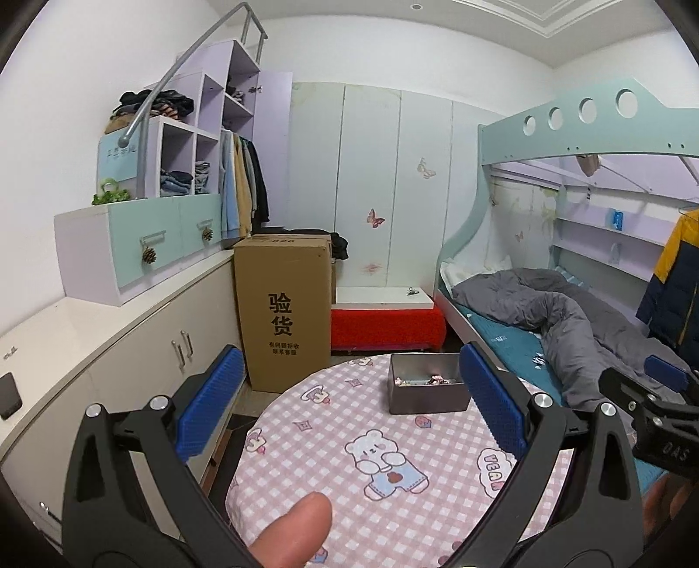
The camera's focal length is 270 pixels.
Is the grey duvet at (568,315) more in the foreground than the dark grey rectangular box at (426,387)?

No.

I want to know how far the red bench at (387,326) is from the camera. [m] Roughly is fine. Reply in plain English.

The red bench at (387,326) is at a depth of 1.66 metres.

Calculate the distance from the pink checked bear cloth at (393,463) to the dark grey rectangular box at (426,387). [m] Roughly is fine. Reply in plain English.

As the crow flies, the pink checked bear cloth at (393,463) to the dark grey rectangular box at (426,387) is 0.13 metres.

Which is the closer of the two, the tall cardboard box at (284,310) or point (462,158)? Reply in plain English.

Looking at the tall cardboard box at (284,310) and point (462,158), the camera sits closer to the tall cardboard box at (284,310).

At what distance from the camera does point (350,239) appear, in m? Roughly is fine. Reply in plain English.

The z-distance from the camera to point (350,239) is 1.87 metres.

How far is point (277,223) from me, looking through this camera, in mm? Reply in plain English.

The distance from the camera to point (277,223) is 1725 millimetres.

